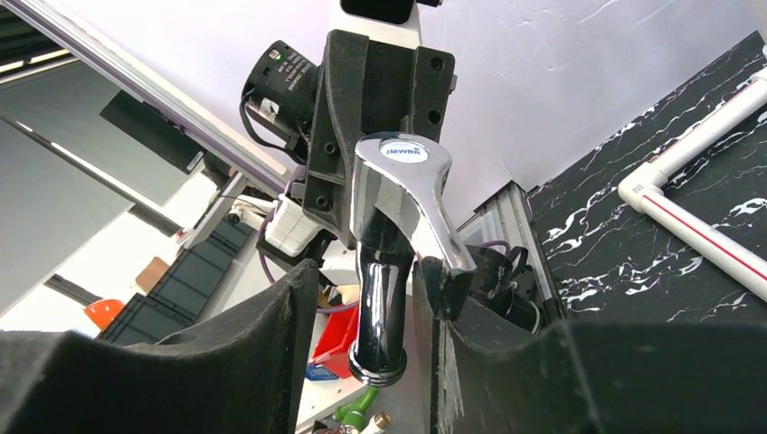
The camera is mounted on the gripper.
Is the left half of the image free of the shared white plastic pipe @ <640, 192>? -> yes
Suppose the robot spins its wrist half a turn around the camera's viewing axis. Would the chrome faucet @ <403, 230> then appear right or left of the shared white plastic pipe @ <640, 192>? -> right
